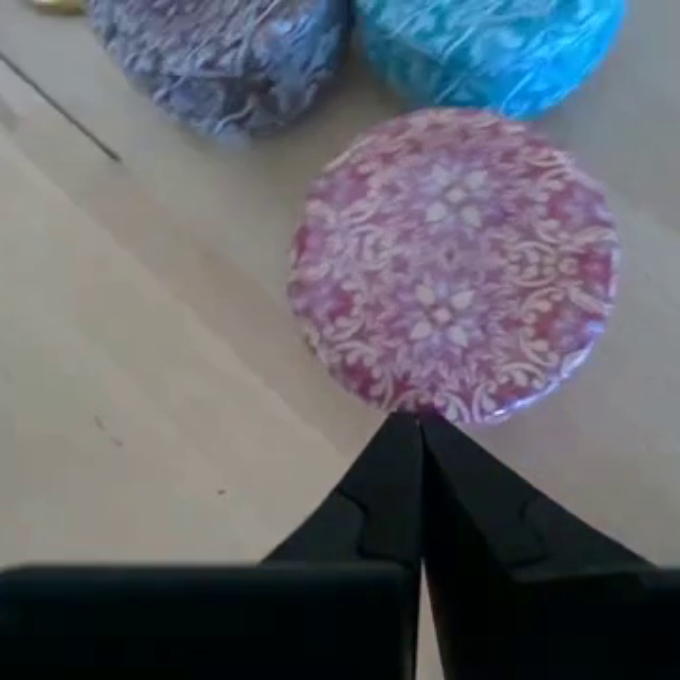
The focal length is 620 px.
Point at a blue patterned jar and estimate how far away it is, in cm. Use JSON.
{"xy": [499, 55], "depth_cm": 12.2}
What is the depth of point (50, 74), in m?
0.363
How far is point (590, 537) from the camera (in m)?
0.065
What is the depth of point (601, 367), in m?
0.141
